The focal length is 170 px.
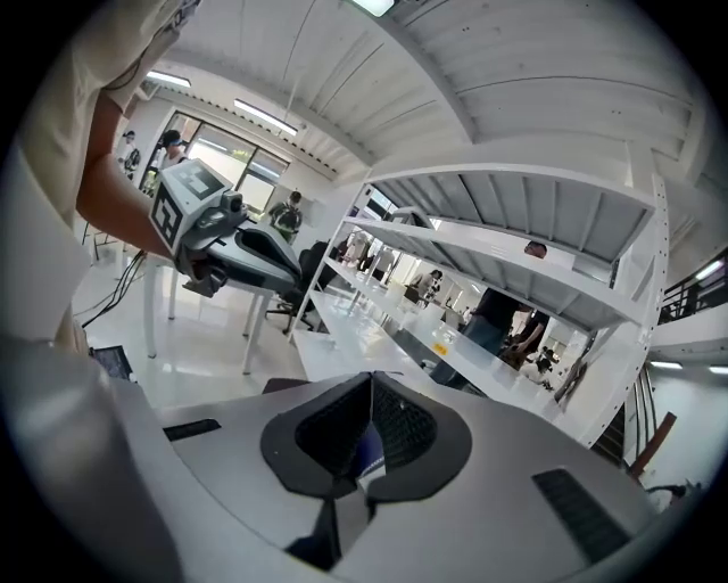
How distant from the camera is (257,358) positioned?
127.8 cm

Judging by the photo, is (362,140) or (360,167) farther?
(360,167)

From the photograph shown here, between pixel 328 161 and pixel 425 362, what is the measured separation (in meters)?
4.815

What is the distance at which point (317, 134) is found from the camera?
8.542 feet

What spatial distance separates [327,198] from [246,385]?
184.48 inches

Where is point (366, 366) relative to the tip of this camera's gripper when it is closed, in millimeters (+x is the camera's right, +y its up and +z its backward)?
(-22, -392, -866)

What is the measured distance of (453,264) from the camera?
111.6 cm

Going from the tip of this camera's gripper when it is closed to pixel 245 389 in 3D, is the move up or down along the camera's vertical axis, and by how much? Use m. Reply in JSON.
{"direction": "down", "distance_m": 0.632}

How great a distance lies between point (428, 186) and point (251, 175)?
15.514 feet

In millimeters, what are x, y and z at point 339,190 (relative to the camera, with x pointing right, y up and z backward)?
(-912, 2852, -4432)

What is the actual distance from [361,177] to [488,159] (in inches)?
101.49

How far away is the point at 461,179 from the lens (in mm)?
826

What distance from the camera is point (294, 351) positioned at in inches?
63.77

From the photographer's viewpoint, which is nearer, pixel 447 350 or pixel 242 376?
pixel 447 350

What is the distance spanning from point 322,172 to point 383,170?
2461 mm

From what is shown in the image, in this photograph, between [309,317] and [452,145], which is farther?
[309,317]

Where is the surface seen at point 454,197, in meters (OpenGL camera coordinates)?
(0.592, 0.671, -1.074)

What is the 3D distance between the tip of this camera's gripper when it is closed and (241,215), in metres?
0.224

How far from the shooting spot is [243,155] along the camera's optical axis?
9.990 feet

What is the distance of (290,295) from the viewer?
184.7 cm

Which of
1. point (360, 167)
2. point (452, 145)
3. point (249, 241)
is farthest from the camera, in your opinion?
point (360, 167)

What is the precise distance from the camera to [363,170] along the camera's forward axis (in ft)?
9.726

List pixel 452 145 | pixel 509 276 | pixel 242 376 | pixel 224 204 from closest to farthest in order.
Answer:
pixel 224 204, pixel 509 276, pixel 242 376, pixel 452 145

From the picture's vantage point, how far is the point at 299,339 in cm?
161.5

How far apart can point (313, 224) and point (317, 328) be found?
3.387 metres

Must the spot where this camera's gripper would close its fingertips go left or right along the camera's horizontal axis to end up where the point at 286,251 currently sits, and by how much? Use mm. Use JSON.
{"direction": "left", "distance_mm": 101}

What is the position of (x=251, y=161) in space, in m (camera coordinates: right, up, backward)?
(-3.057, 3.323, -3.233)
